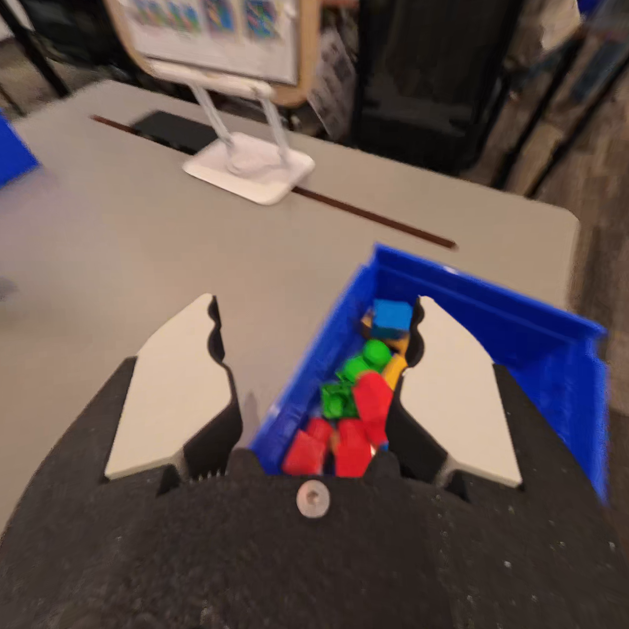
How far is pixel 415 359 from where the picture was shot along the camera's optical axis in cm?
9.5

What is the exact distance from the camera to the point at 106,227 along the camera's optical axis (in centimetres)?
47.3

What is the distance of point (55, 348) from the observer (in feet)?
1.17

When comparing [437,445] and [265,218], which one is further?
[265,218]

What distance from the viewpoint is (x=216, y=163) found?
0.55 meters

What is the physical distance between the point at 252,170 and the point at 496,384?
56.7 centimetres

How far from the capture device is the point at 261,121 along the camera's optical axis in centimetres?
209.7

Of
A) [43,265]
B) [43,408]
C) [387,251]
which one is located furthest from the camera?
[43,265]

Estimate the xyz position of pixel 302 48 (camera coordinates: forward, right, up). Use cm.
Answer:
(32.1, -1.4, 31.9)

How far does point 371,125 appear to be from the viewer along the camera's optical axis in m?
1.08

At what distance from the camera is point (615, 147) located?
69.33 inches

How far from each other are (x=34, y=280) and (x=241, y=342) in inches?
13.98

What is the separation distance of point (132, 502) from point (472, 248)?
1.567 ft

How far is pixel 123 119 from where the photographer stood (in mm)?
668

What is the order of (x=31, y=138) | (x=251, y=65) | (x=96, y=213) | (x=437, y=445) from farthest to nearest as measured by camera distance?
(x=31, y=138) > (x=96, y=213) > (x=251, y=65) > (x=437, y=445)

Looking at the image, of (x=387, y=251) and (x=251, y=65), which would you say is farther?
(x=251, y=65)

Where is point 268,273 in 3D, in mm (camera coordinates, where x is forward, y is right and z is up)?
(406, -68, 61)

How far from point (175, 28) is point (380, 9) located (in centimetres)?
76.0

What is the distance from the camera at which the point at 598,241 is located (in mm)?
1358

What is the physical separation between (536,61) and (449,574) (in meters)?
1.28

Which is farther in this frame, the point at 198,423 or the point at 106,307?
the point at 106,307

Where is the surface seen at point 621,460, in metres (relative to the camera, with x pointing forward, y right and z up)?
(0.888, 1.019, -0.483)

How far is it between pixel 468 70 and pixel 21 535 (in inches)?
47.07
